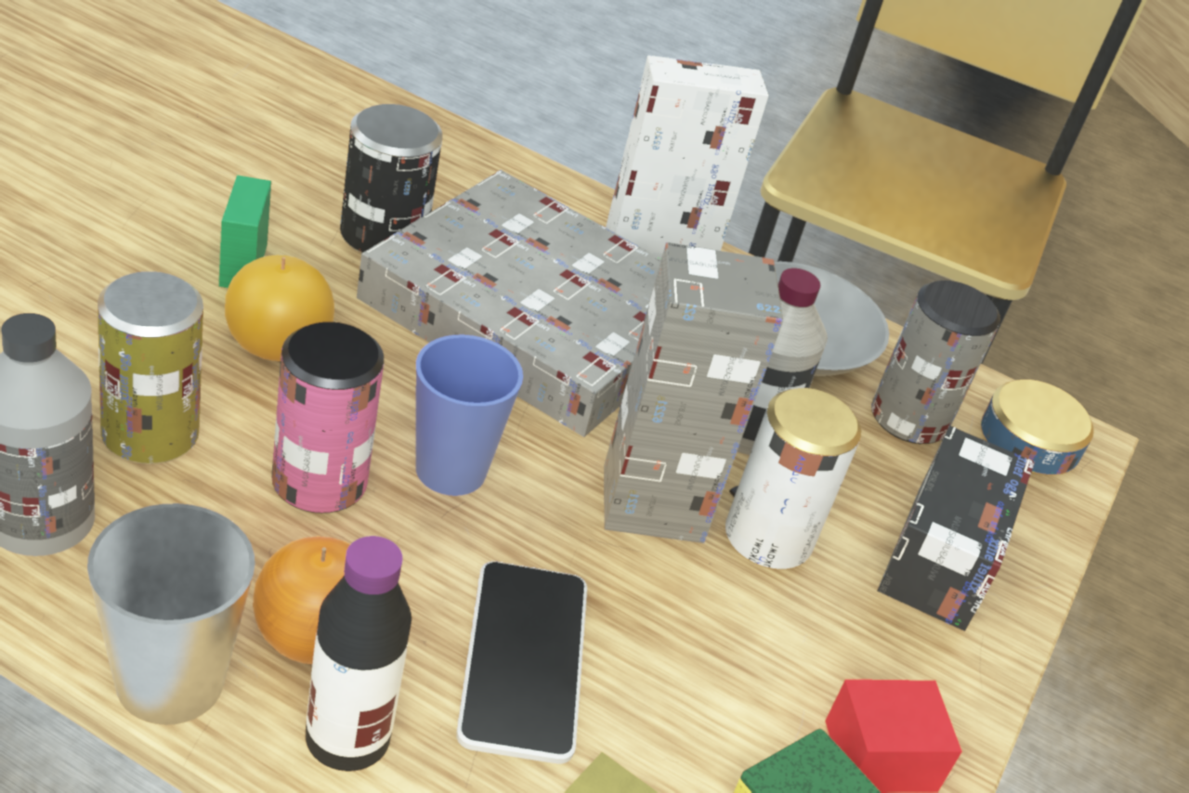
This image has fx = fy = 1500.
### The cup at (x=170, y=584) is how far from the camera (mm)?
896

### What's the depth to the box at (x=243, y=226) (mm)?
1149

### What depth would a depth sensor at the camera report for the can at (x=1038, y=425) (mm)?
1203

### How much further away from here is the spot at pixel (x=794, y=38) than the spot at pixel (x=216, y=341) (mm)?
2632

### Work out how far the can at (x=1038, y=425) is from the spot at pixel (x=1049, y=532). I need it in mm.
91

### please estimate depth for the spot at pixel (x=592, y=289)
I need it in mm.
1204

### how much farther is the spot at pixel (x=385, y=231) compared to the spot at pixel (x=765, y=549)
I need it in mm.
174

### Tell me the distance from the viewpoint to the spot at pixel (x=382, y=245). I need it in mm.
1193

